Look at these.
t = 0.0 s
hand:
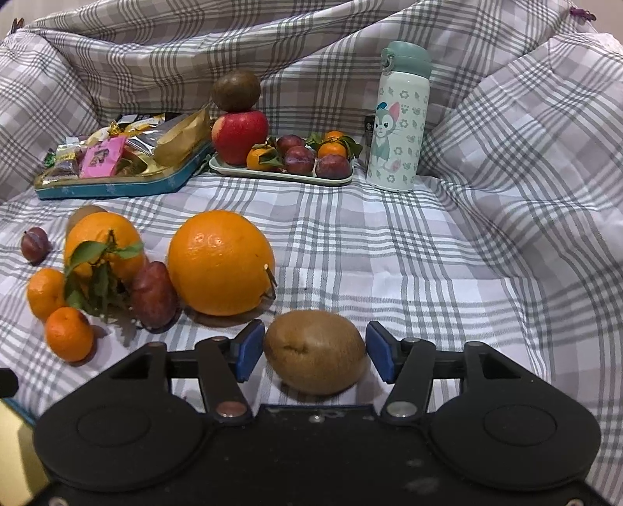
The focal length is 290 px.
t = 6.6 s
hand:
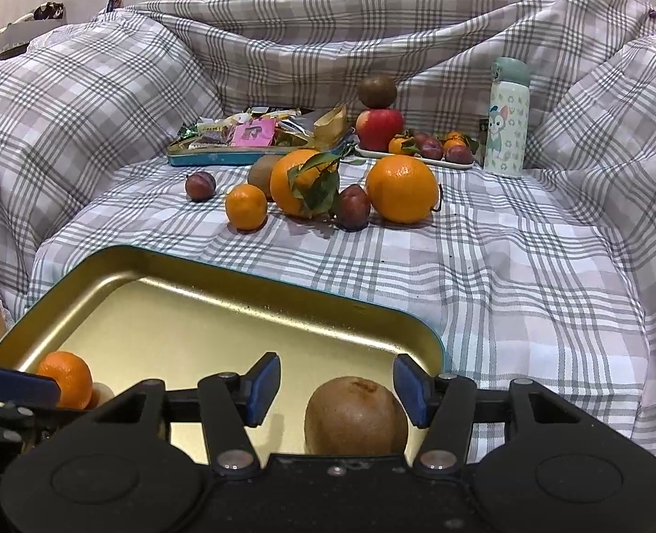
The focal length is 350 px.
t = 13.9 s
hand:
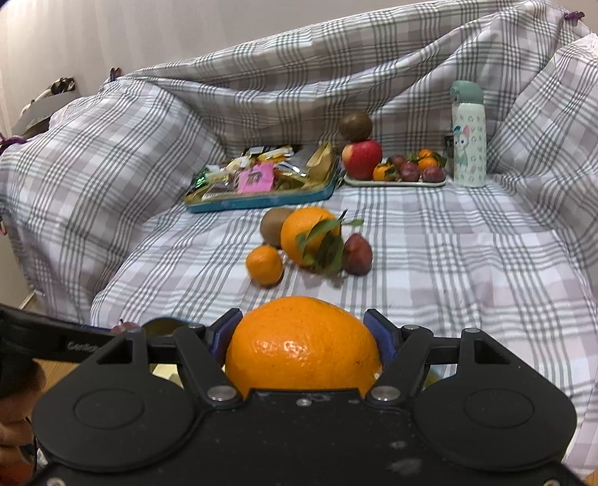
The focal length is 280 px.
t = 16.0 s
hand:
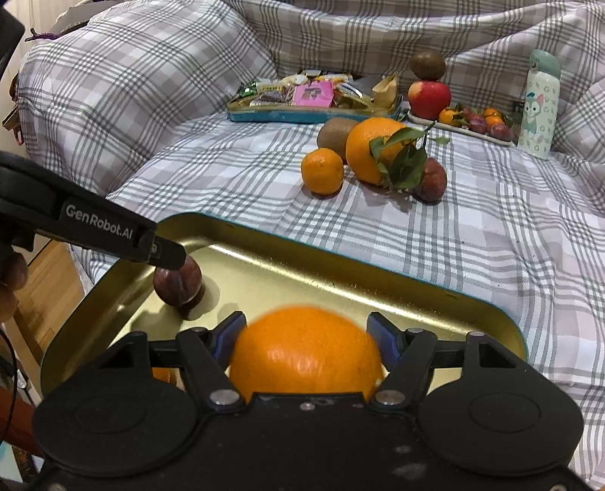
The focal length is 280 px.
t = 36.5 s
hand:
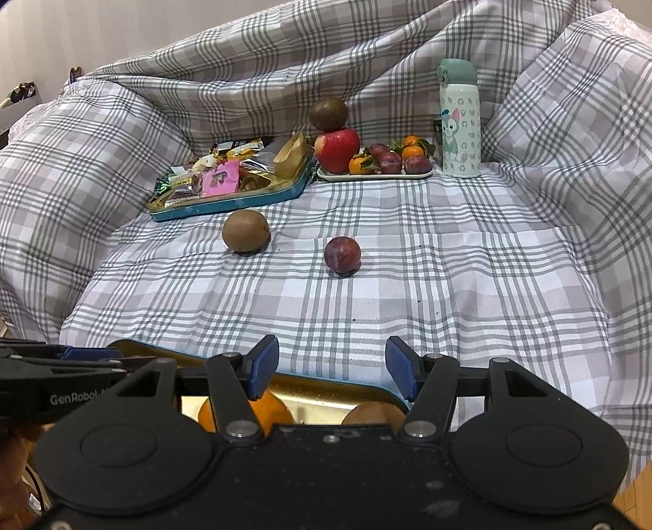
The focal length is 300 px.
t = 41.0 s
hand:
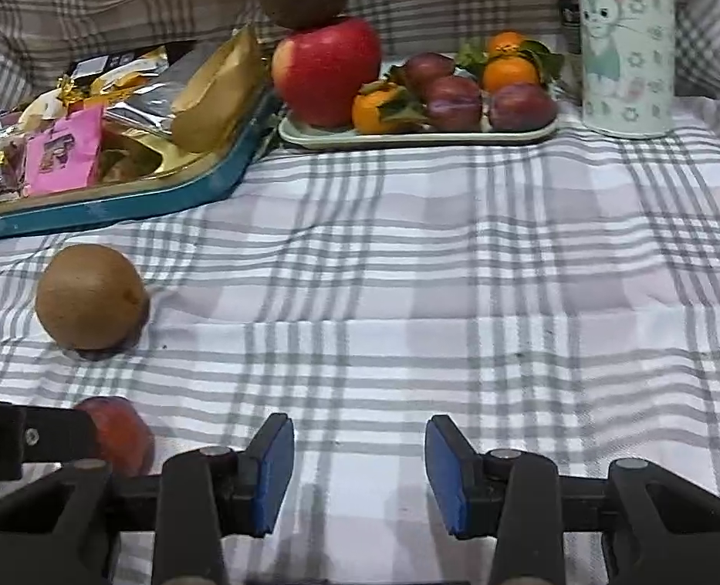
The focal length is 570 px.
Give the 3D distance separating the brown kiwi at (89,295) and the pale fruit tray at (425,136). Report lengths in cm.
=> About 21.6 centimeters apart.
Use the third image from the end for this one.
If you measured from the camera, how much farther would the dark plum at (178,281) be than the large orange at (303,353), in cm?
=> 9.4 centimeters farther.
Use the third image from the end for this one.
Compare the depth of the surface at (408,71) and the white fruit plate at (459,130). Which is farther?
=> The surface at (408,71) is further.
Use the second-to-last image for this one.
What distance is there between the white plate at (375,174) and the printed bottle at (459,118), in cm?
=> roughly 16.0 centimeters
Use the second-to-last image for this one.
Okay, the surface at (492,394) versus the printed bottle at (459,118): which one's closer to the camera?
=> Going with the surface at (492,394).
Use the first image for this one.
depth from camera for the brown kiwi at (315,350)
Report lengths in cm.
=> Depth: 13.1 centimeters.
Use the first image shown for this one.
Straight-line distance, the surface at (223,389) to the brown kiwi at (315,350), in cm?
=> Just about 7.3 centimeters.
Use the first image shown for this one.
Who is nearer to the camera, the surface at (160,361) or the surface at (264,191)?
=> I'd say the surface at (160,361).
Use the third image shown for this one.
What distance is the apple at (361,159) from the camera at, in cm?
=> It's roughly 47.4 centimeters from the lens.
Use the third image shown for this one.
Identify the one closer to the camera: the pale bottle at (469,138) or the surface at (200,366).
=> The surface at (200,366), I think.
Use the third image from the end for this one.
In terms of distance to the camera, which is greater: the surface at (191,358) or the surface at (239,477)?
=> the surface at (191,358)
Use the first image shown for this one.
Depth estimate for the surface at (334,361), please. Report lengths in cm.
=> It's roughly 13.1 centimeters from the lens.
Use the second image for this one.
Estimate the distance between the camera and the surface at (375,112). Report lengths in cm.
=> Looks like 50.0 centimeters.
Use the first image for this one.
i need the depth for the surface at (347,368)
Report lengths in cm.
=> I'd estimate 13.5 centimeters.
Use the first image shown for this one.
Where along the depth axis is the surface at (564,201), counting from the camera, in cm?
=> It's about 17.8 centimeters away.
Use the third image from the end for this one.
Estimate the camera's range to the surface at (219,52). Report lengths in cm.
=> Its depth is about 44.7 centimeters.
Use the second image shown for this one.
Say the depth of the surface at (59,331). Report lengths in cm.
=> Its depth is about 23.0 centimeters.
